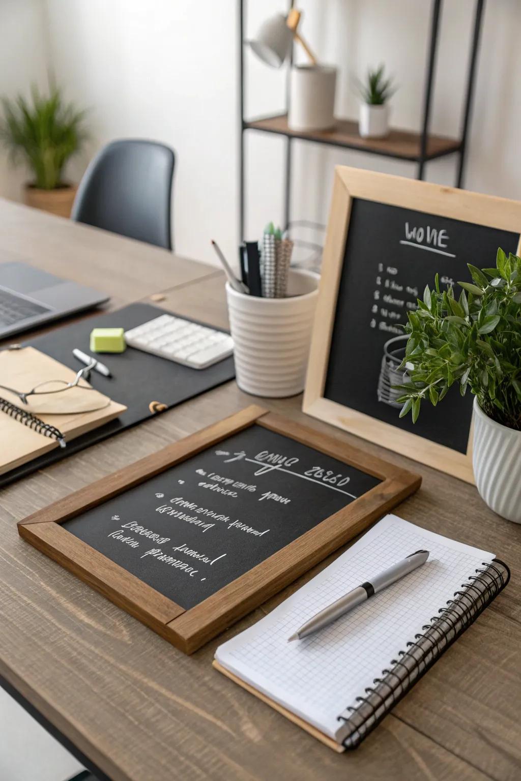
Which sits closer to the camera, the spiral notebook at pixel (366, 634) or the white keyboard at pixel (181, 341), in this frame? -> the spiral notebook
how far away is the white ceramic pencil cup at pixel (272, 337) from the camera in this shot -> approximately 1193 mm
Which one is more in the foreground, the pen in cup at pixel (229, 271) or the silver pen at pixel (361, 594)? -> the silver pen
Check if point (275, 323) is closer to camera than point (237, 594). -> no
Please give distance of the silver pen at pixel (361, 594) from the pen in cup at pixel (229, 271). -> approximately 392 mm
